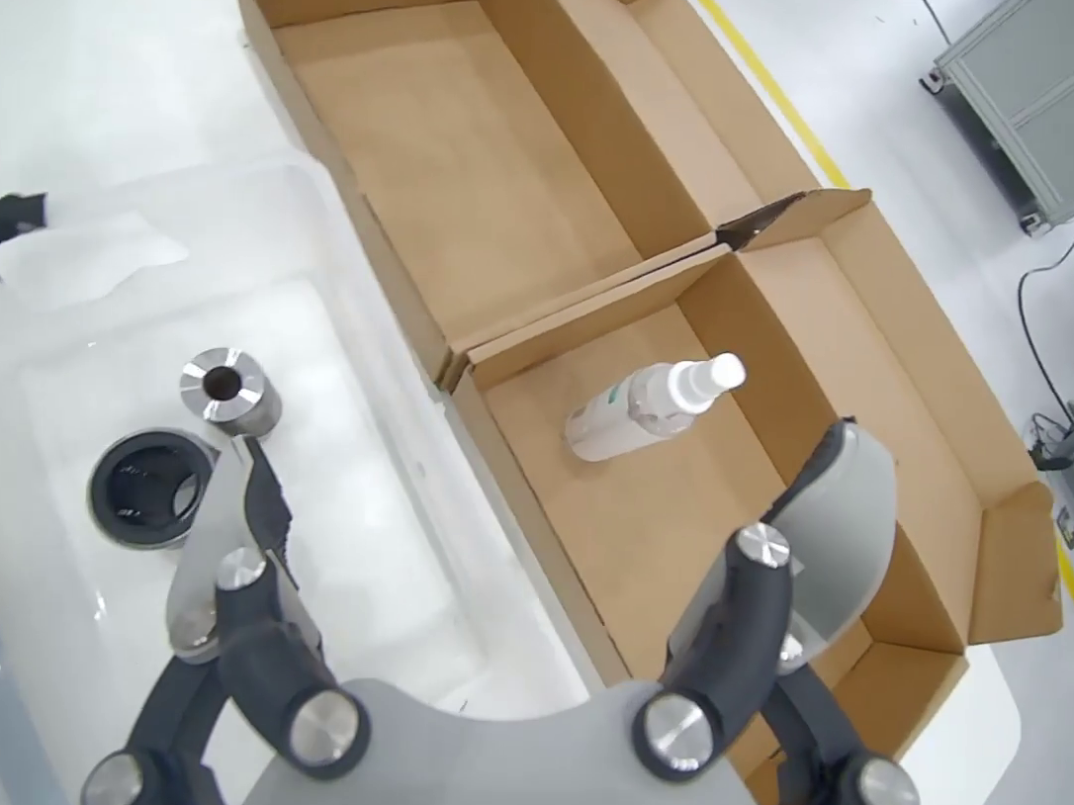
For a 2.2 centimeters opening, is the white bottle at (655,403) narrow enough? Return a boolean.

False

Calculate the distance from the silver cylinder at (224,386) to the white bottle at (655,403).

It's about 21.3 centimeters.

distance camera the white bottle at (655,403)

It's 22.7 centimeters away.

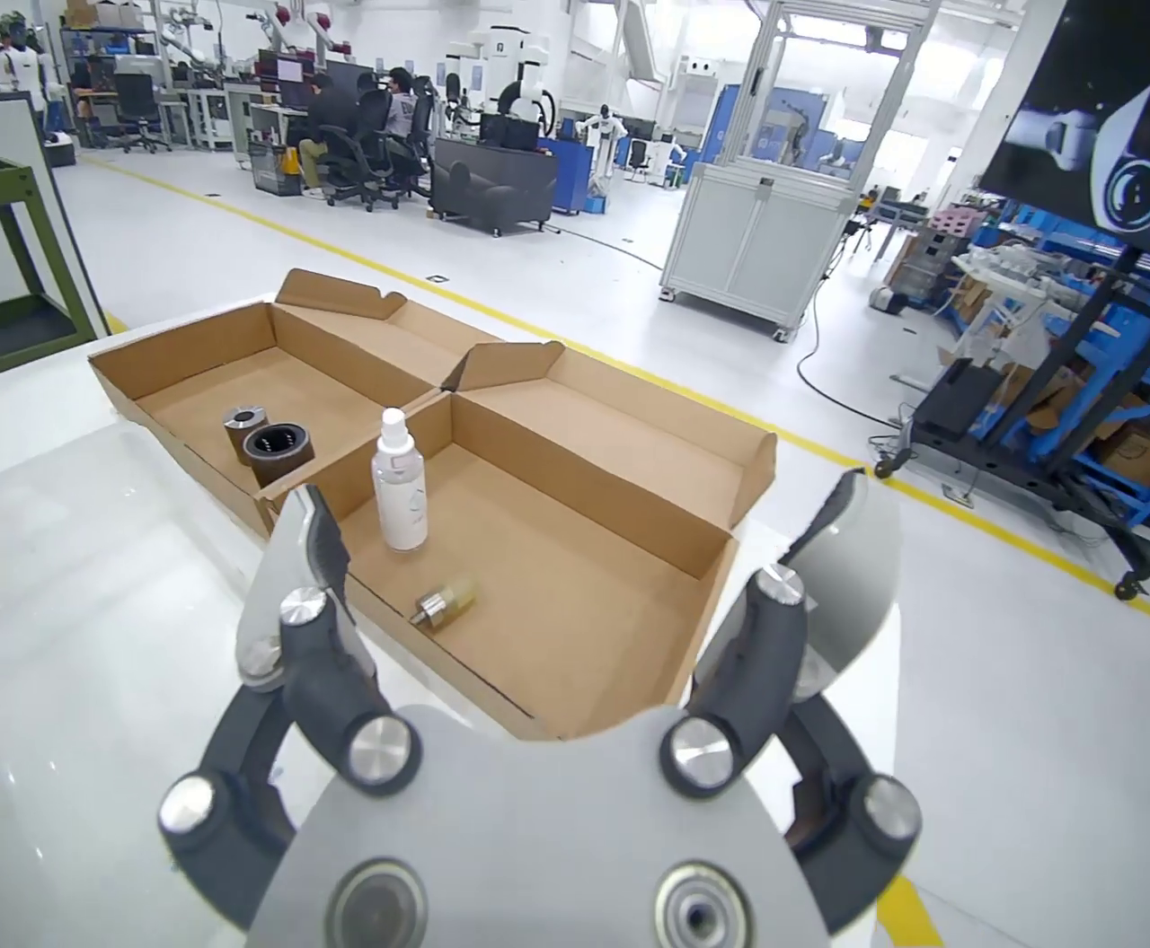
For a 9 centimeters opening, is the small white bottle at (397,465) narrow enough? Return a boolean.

True

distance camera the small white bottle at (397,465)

It's 32.3 centimeters away.

